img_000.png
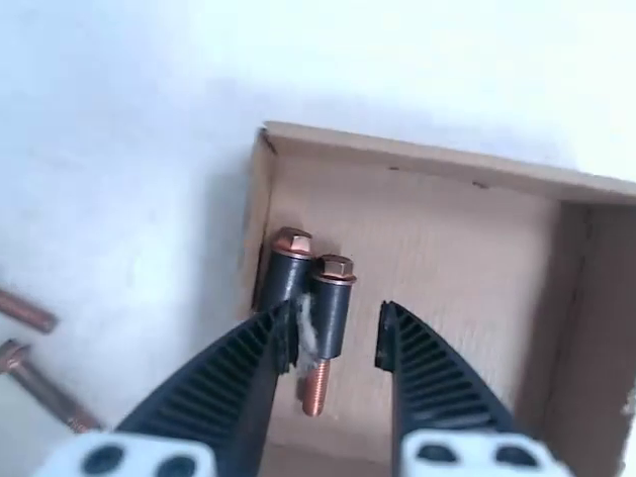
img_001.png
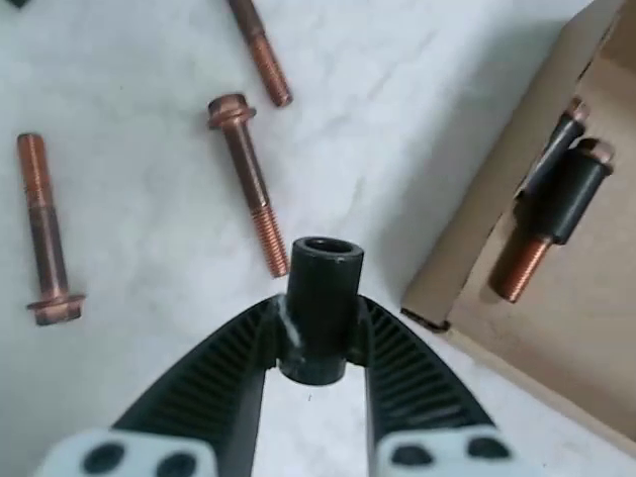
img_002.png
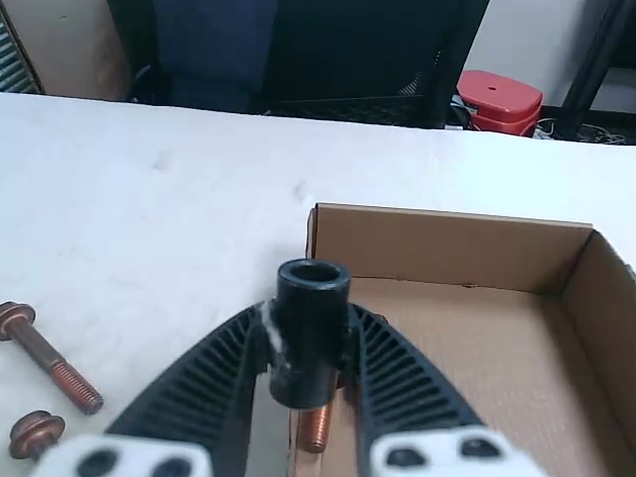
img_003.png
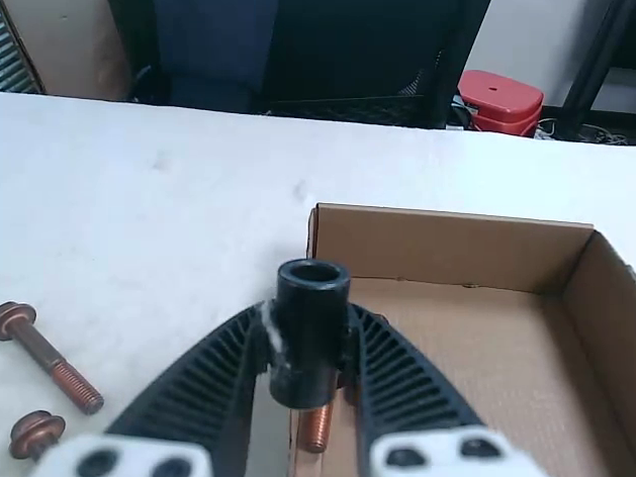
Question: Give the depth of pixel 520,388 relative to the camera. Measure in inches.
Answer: 10.2 inches

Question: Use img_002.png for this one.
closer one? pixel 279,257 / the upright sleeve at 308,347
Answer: the upright sleeve at 308,347

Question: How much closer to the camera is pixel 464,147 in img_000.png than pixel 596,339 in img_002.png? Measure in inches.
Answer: 1.9 inches

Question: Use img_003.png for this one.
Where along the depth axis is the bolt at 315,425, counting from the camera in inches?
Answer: 8.3 inches

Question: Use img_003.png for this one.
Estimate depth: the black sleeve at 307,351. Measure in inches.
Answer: 5.0 inches

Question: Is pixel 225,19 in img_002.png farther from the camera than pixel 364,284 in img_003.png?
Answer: yes

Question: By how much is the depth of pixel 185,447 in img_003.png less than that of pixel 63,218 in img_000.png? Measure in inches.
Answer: 5.0 inches

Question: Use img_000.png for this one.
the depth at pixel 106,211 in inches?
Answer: 8.1 inches

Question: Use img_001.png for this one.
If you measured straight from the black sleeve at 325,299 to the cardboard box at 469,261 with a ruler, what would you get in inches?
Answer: 2.9 inches

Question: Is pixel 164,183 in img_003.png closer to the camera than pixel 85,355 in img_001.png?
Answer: no

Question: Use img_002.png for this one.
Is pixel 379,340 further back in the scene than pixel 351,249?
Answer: no

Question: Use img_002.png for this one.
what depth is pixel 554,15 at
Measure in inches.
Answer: 69.4 inches

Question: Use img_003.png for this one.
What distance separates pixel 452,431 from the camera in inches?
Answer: 3.2 inches

